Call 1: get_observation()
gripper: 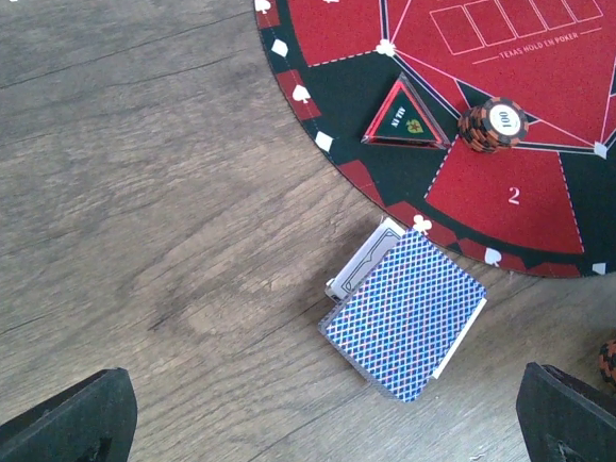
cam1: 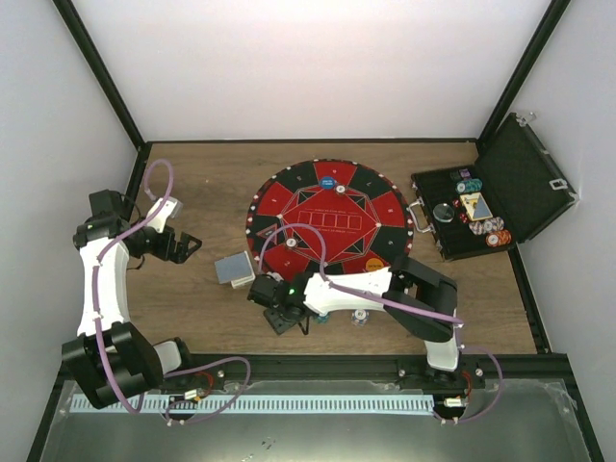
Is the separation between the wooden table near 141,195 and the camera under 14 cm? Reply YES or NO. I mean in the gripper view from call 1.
NO
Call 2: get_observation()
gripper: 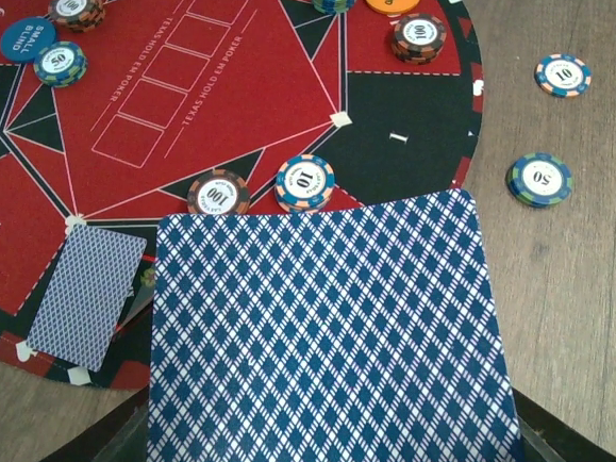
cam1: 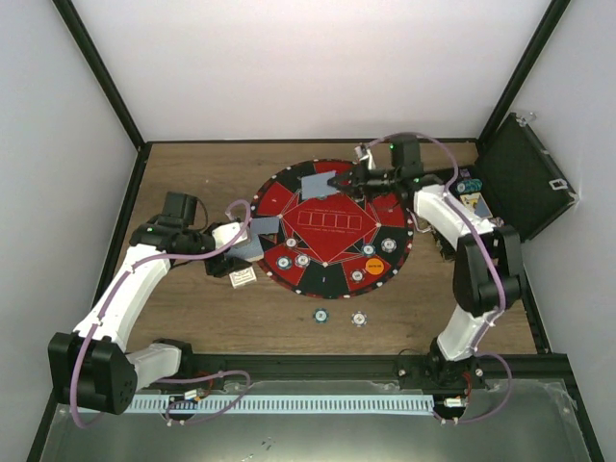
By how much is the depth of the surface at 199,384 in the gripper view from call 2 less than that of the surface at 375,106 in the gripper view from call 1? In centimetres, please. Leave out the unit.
25.6
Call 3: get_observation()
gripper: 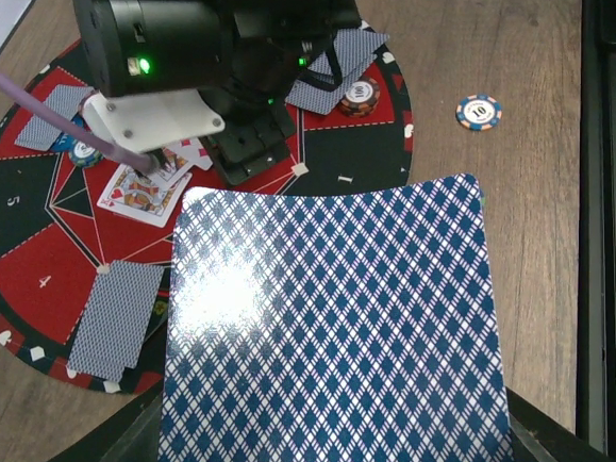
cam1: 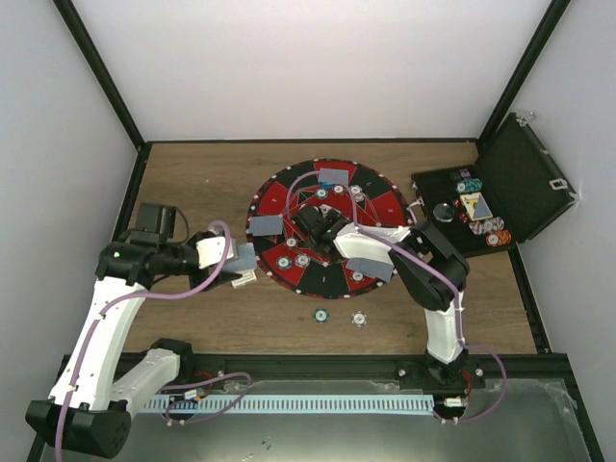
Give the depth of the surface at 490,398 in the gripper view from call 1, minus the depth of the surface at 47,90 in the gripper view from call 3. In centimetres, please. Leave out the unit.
-24.0
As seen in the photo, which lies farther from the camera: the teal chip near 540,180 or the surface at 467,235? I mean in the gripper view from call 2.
teal chip near 540,180
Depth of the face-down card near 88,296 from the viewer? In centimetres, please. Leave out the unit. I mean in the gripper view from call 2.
27.1
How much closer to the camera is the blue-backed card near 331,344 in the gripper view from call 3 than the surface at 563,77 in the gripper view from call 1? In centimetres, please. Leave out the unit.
29.6
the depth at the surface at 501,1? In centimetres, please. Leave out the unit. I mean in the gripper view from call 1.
38.1
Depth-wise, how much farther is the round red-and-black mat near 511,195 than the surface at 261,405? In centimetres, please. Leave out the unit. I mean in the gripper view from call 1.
7.0
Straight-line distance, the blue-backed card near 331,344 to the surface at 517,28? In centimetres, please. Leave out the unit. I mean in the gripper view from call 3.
46.4
